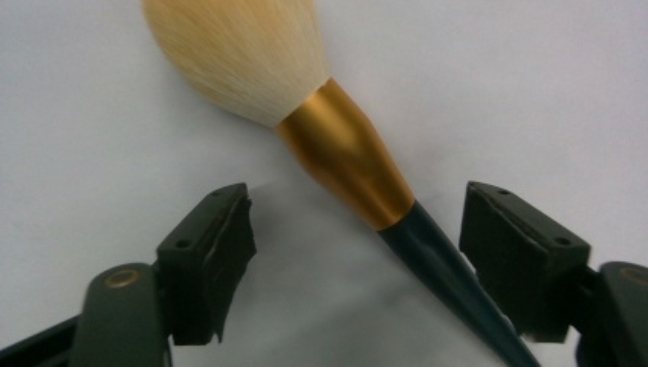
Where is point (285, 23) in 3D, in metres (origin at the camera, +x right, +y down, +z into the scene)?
(-0.010, -0.039, 0.080)

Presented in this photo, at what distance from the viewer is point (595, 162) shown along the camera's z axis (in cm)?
13.1

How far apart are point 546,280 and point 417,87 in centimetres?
7.8

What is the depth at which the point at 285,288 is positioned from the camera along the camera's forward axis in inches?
4.63

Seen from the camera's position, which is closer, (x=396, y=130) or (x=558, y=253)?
(x=558, y=253)

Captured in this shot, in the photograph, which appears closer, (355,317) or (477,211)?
(477,211)

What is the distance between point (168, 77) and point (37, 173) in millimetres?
51

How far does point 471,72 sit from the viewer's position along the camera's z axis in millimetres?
122

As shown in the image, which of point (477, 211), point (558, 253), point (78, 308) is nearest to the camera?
point (558, 253)

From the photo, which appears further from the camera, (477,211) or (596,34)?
(596,34)

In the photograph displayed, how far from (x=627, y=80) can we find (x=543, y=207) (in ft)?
0.20

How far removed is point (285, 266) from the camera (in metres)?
0.12

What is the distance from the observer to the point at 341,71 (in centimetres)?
11.5

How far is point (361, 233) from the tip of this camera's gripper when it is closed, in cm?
1.3

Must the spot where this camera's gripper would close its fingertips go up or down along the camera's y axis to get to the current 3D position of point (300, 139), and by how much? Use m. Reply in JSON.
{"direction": "up", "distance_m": 0.019}

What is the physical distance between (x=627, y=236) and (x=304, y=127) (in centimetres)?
14.3

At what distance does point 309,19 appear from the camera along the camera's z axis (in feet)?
0.28

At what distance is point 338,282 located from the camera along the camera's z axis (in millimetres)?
120

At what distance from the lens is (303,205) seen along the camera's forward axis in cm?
11.6

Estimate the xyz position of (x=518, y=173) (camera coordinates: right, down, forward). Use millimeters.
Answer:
(75, -4, 127)

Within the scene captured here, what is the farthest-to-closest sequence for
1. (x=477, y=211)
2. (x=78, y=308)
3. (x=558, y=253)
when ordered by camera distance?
(x=78, y=308), (x=477, y=211), (x=558, y=253)

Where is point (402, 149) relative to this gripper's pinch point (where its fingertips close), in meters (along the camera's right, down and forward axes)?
(0.019, -0.020, 0.007)

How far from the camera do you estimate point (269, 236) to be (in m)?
0.12

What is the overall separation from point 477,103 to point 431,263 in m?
0.06

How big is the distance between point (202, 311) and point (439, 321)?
0.10 metres

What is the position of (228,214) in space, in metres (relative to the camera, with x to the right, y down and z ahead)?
(-0.023, 0.007, 0.078)

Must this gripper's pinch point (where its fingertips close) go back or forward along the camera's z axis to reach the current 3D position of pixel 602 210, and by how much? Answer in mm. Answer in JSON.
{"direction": "forward", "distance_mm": 20}
